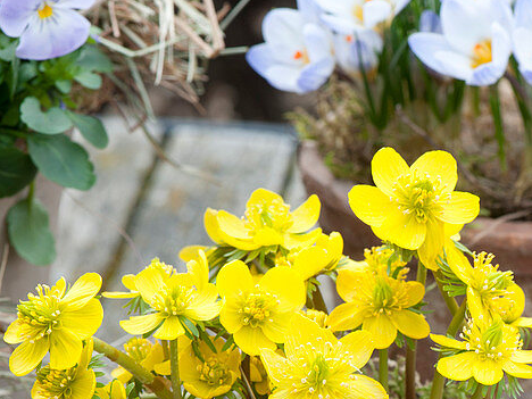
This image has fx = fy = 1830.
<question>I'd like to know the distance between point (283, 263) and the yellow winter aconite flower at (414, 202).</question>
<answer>3.8 cm</answer>
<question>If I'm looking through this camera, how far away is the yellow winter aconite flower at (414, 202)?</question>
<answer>46.1 cm</answer>
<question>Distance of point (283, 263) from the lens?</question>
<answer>47.3 cm</answer>
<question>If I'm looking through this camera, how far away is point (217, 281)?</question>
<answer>46.0 cm</answer>
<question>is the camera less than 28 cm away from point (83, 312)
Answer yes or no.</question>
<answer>no</answer>
